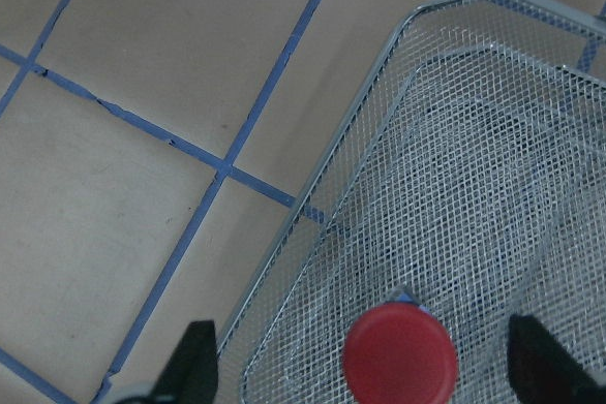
In which lateral direction, left or right, does the red cap near x=398, y=356 sit relative to the gripper?
Answer: right
